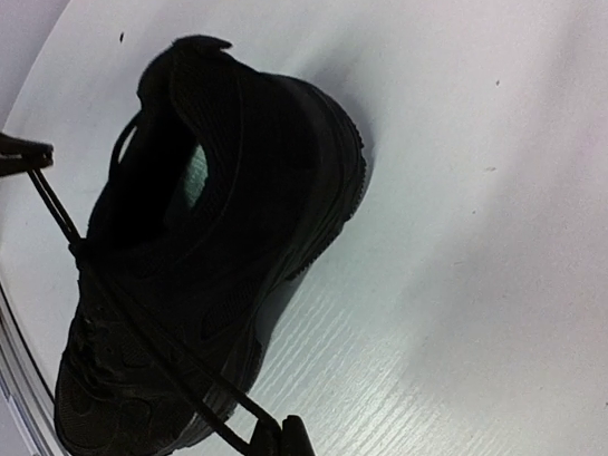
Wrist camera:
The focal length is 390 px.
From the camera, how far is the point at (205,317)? I'd estimate 0.156 meters.
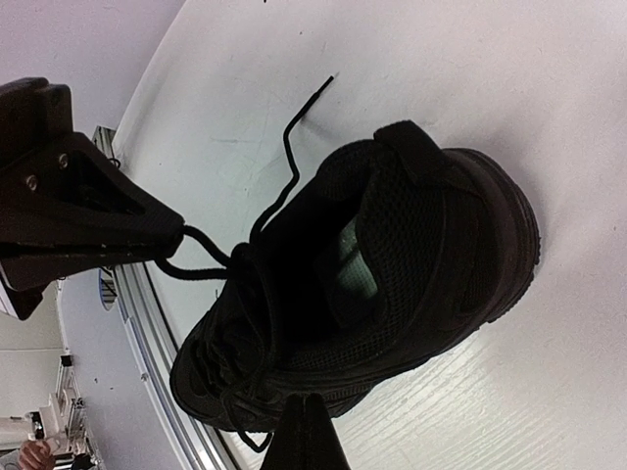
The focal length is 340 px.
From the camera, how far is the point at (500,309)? I'd estimate 0.139 meters.
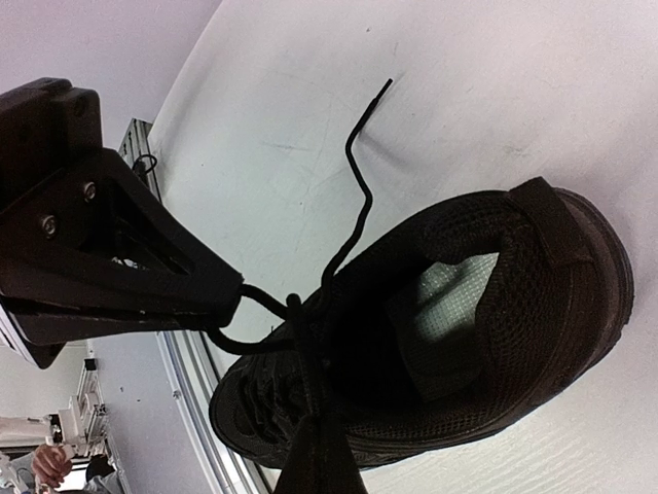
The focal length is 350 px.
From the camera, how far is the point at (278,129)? I'd estimate 0.306 meters.
